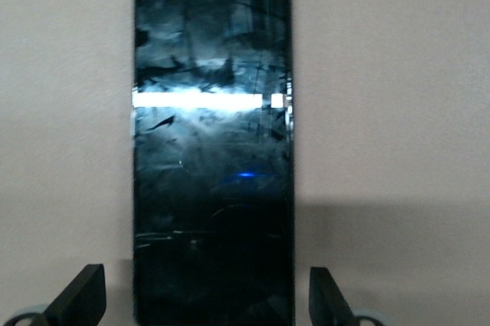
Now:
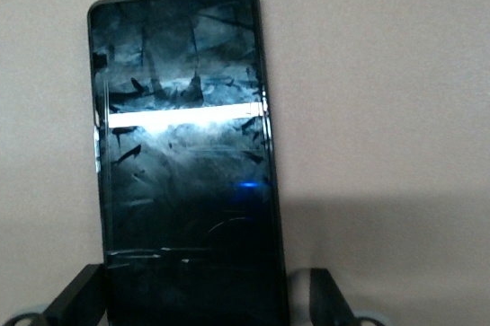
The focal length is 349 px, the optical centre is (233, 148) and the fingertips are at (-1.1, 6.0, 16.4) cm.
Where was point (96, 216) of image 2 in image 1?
[127, 178]
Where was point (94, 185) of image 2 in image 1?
[128, 149]
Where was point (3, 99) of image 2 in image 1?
[47, 64]
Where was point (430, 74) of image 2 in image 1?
[437, 74]
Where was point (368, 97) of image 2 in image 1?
[380, 91]
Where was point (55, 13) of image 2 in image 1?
out of view
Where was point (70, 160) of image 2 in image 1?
[106, 125]
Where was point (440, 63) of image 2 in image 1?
[447, 65]
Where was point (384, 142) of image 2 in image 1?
[391, 132]
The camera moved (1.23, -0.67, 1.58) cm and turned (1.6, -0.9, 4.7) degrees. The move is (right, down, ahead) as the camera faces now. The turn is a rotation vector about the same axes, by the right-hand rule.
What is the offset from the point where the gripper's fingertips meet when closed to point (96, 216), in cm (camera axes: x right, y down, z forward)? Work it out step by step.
Same point in image 1: (127, 178)
Lens distortion: small
Corrected for the turn = (127, 178) rotated by (-1.6, 0.9, -4.7) degrees = (136, 196)
Parallax in x = 136 − 96 = 40 px
Pixels from centre = 136 − 233 = -97 px
Depth = (focal length × move right − pixels from centre × move ahead) / parallax = (349 × 1.23 − (-97) × 1.58) / 40 = (429.27 − (-153.26)) / 40 = 582.53 / 40 = 14.6 cm
Right of the camera = (x − centre x) × depth / focal length = (96 − 233) × 14.6 / 349 = -5.7 cm
Down from the camera = (y − centre y) × depth / focal length = (216 − 148) × 14.6 / 349 = 2.8 cm
Offset = (right, down, depth) − fingertips = (-5.7, 2.8, 14.6) − (-1.1, 6.0, 16.4) = (-4.6, -3.2, -1.8) cm
Between the fingers? no
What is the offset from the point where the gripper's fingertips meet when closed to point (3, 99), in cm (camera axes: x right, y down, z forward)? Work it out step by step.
Same point in image 1: (47, 64)
Lens distortion: small
Corrected for the turn = (47, 64) rotated by (-1.6, 0.9, -4.7) degrees = (49, 90)
Parallax in x = 49 − 3 = 46 px
Pixels from centre = 49 − 233 = -184 px
Depth = (focal length × move right − pixels from centre × move ahead) / parallax = (349 × 1.23 − (-184) × 1.58) / 46 = (429.27 − (-290.72)) / 46 = 719.99 / 46 = 15.7 cm
Right of the camera ≈ -10.5 cm
Down from the camera ≈ -2.3 cm
Offset = (right, down, depth) − fingertips = (-10.5, -2.3, 15.7) − (-1.1, 6.0, 16.4) = (-9.4, -8.3, -0.7) cm
Between the fingers? no
